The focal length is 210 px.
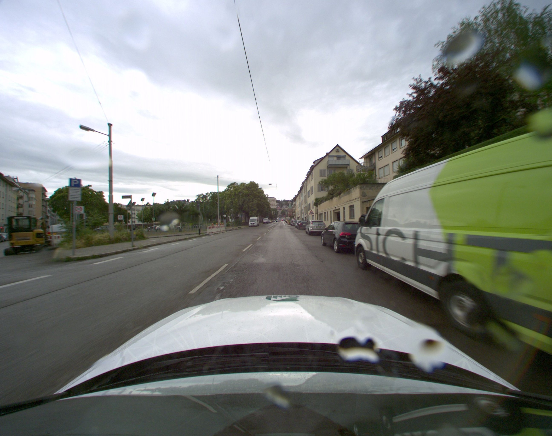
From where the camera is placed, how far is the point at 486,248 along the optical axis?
2460 mm

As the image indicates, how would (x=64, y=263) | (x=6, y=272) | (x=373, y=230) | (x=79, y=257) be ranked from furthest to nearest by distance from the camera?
(x=79, y=257) → (x=64, y=263) → (x=6, y=272) → (x=373, y=230)

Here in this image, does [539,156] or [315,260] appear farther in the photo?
[315,260]

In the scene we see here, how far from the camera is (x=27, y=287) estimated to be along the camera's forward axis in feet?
17.1

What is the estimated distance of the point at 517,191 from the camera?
2.21 meters

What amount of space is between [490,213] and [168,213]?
45.7 meters

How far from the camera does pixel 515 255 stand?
2.16 m

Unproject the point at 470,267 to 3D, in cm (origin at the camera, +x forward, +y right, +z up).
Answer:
(264, 244, -63)

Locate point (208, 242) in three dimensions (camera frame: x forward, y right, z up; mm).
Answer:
(14707, -5068, -1815)

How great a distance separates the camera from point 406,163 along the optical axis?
43.0 ft

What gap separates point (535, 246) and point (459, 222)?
2.93 ft

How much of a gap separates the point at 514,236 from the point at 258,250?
29.0 ft

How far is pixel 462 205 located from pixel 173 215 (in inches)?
1491

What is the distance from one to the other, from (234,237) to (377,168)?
28468 mm

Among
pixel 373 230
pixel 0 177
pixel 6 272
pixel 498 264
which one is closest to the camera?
pixel 498 264

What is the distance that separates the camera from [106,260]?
9038 mm

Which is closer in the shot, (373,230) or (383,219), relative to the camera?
(383,219)

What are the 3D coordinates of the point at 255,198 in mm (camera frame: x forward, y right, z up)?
(57337, -6652, 4970)

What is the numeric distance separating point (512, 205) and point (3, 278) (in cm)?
1192

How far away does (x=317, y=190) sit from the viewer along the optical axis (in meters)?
45.9

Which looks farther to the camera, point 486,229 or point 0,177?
point 0,177

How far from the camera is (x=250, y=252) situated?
380 inches

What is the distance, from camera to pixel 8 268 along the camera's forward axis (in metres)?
8.05
